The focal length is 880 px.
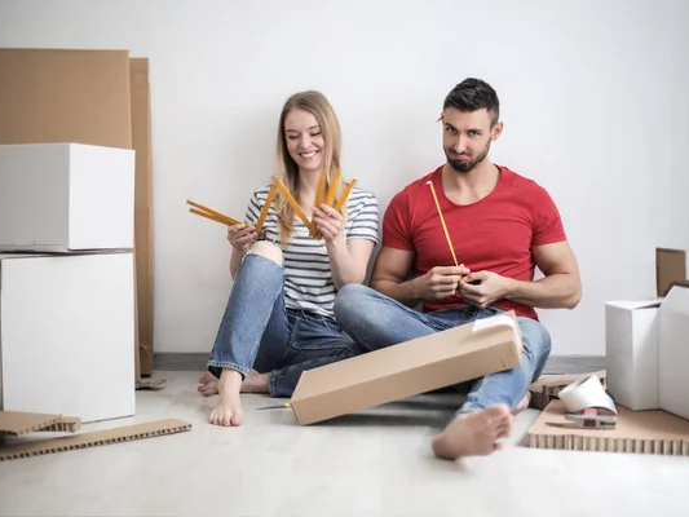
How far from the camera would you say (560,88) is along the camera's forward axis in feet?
8.80

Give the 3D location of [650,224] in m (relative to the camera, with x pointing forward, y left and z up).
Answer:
(2.70, -0.94, 0.10)

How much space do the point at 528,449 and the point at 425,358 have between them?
0.96 feet

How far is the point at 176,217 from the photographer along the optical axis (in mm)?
2803

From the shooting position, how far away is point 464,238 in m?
2.48

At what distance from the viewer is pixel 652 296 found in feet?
8.91

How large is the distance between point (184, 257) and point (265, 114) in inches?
20.6

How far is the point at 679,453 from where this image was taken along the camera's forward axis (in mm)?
1840

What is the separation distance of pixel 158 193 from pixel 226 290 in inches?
14.8

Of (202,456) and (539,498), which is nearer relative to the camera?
(539,498)

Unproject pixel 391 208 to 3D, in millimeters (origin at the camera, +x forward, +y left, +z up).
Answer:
(2628, -138, 148)

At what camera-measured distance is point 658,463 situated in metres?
1.79

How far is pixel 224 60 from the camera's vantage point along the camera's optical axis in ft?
9.03

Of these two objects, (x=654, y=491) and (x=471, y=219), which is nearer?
(x=654, y=491)

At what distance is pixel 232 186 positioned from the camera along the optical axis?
278cm

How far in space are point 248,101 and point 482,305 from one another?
3.31ft

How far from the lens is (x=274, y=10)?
8.94 feet

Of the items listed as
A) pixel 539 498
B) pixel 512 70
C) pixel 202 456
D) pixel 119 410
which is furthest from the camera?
pixel 512 70

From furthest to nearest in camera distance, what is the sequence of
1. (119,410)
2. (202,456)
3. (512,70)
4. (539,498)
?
1. (512,70)
2. (119,410)
3. (202,456)
4. (539,498)

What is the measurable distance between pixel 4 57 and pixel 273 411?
1326 mm

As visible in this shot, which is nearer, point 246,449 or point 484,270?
point 246,449

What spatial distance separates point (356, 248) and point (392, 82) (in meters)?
0.56

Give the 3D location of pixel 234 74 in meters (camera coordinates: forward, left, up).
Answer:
(2.75, 0.34, 0.57)
